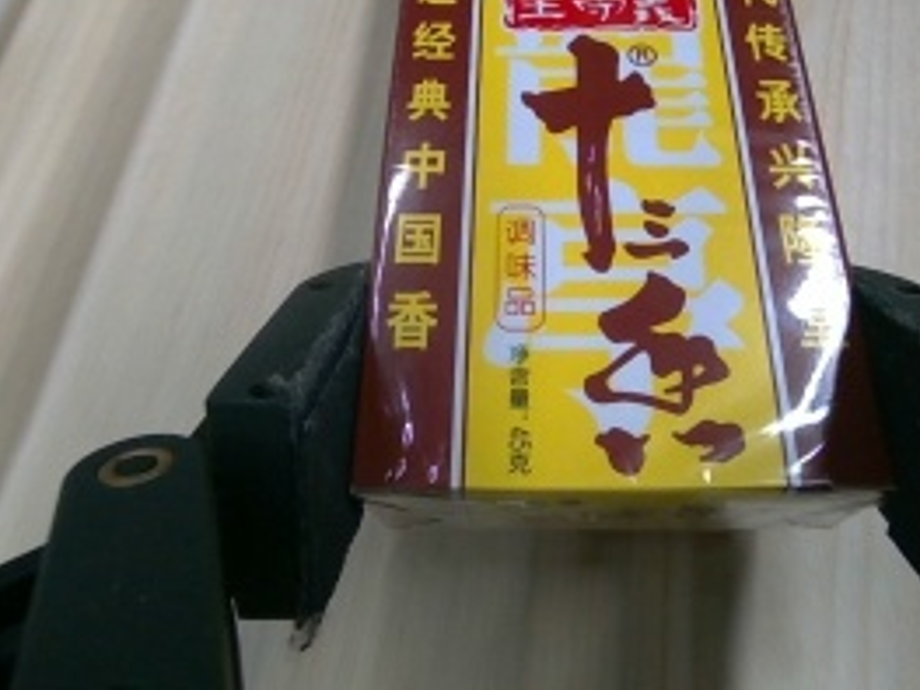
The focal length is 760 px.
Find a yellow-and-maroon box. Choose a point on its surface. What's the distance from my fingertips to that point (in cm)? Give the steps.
Where the fingertips would meet: at (603, 320), depth ≈ 11.4 cm
Yellow-and-maroon box: at (617, 383), depth ≈ 7.7 cm
Forward = object depth - fingertip depth = 7.7 - 11.4 = -3.7 cm
Right of the fingertips ≈ -0.2 cm
Down from the fingertips ≈ 0.4 cm
Straight-line distance = √(forward² + right² + down²) = √((-3.7)² + (-0.2)² + 0.4²) = 3.7 cm
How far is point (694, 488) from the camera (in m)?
0.073
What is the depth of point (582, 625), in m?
0.114
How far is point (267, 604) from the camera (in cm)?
7.0
